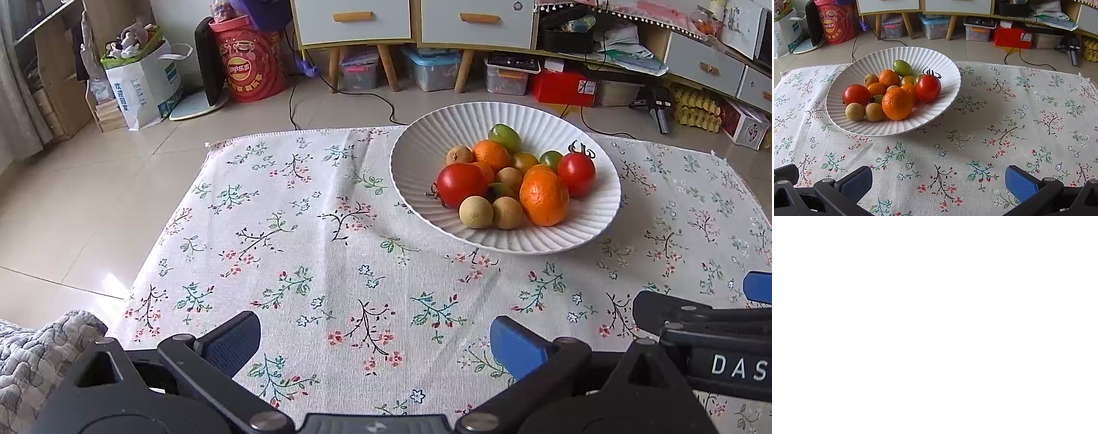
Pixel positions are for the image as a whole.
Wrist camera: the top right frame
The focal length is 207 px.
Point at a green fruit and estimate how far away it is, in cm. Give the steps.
Location: (902, 67)
Edge pixels: (893, 64), (912, 73)
Apparent size = sqrt((912 - 893)^2 + (73 - 64)^2) = 21 px
Real size ≈ 3.6 cm
Distance = focal length * real size / apparent size = 207 * 3.6 / 21 = 35.5 cm
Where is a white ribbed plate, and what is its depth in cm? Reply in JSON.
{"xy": [940, 64], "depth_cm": 33.5}
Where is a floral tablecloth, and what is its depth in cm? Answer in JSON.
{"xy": [1037, 125], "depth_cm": 29.5}
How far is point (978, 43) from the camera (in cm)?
115.7
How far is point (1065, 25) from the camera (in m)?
0.925
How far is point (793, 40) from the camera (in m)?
1.204
